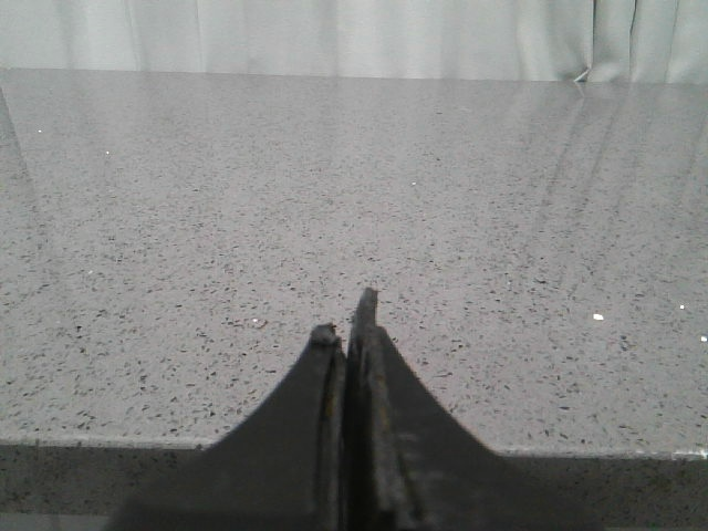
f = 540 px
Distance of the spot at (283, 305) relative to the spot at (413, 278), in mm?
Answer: 70
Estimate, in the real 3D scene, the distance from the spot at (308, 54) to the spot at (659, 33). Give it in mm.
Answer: 467
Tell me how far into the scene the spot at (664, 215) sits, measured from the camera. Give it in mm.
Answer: 361
